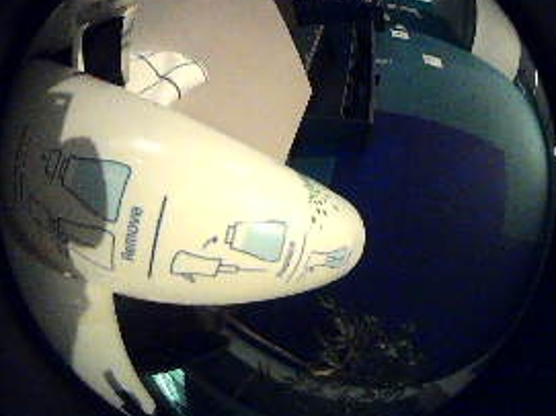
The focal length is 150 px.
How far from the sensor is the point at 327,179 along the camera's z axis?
4.976 feet

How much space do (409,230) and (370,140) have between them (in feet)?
3.074

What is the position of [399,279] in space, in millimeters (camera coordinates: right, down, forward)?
(1061, 694, 1103)

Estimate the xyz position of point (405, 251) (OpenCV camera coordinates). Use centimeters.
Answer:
(110.0, 42.9, 110.1)

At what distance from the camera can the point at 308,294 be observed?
1506mm

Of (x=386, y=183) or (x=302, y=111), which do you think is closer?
(x=302, y=111)

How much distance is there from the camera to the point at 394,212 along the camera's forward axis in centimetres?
116.8

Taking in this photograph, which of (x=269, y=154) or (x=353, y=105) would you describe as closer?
(x=269, y=154)

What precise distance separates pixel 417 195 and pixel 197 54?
5.477 feet

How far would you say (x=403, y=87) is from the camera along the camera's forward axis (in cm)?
103.8

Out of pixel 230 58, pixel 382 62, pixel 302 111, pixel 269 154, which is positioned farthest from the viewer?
pixel 382 62

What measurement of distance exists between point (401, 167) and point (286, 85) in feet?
4.377

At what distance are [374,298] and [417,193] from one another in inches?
40.03

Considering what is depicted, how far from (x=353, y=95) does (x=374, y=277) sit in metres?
1.642

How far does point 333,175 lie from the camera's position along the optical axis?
1.483 metres

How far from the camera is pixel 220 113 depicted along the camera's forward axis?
27.3 cm

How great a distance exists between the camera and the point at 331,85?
97.6cm

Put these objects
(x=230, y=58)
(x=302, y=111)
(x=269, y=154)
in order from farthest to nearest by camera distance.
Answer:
(x=302, y=111) → (x=269, y=154) → (x=230, y=58)

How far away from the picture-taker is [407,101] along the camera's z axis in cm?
104.6

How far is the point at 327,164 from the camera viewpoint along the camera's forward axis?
152.3cm

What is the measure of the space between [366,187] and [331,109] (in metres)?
0.777

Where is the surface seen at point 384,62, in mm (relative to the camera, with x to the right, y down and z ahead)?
(1371, -1728, 1086)

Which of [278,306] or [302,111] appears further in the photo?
[278,306]
